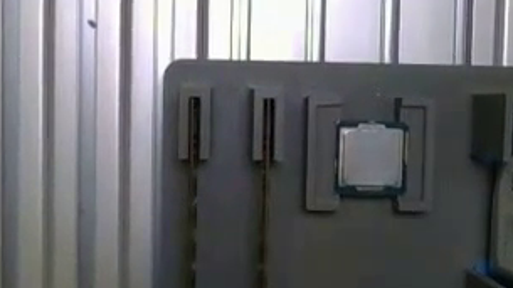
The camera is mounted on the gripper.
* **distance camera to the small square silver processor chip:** 33.3 cm.
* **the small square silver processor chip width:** 3.4 cm.
